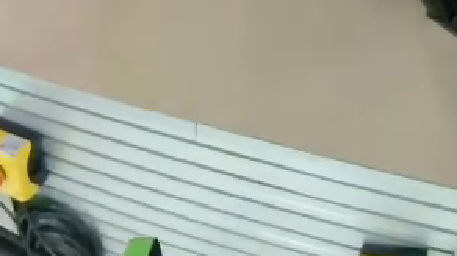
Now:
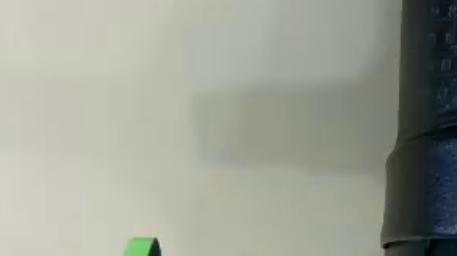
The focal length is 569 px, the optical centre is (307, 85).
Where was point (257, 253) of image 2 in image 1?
out of view
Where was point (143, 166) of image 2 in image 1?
out of view
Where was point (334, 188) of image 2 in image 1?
out of view
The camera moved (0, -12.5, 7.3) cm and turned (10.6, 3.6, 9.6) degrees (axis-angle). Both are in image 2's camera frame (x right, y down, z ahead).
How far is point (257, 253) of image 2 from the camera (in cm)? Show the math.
Same point in image 1: out of view, so can't triangulate
Estimated depth ~ 22.8 cm
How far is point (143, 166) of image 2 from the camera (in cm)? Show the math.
Same point in image 1: out of view, so can't triangulate
Estimated depth ~ 21.9 cm
